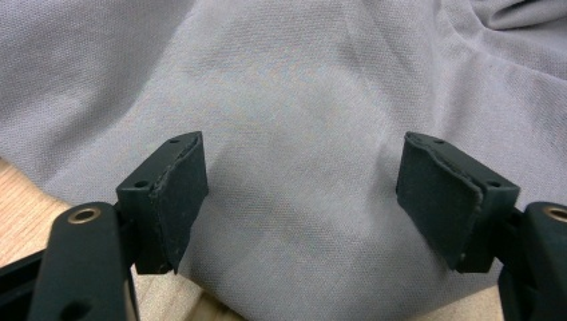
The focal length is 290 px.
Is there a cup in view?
No, there is no cup in view.
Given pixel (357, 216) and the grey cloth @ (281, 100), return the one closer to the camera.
pixel (357, 216)
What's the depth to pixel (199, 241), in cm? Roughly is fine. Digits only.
12
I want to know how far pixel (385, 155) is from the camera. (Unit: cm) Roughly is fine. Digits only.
14
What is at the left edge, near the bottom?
A black gripper finger
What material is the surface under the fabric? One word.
Wood
